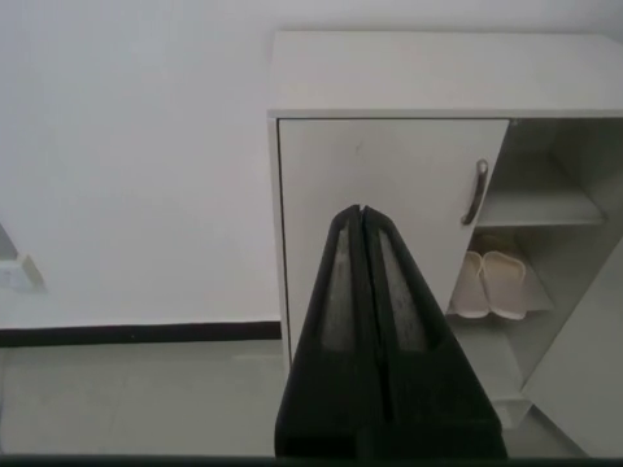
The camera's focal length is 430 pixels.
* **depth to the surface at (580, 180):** 721 millimeters
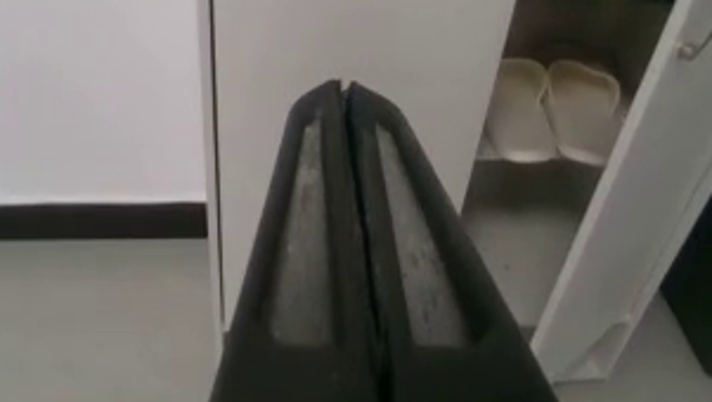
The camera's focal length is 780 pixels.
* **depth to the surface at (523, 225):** 1112 millimeters
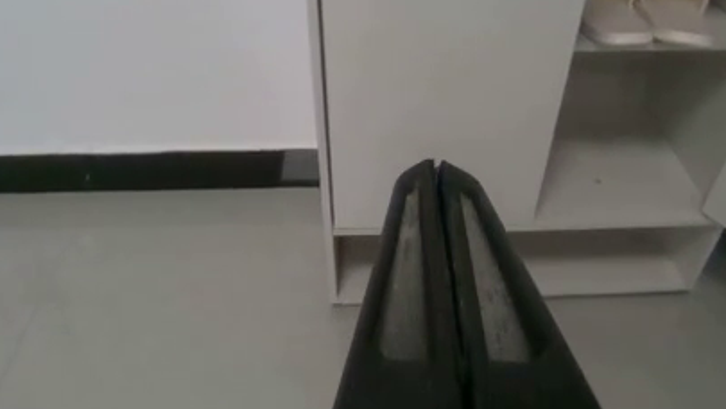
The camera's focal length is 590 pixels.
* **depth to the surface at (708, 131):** 767 millimeters
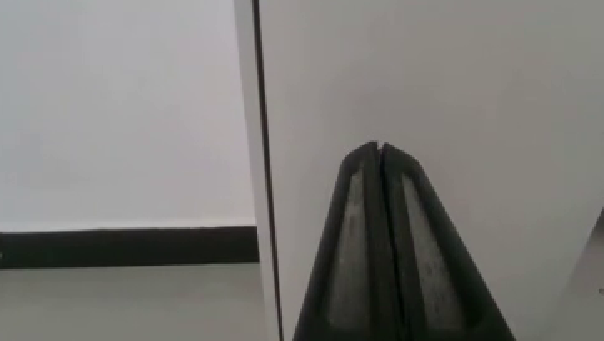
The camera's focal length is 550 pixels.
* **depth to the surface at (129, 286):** 798 millimeters
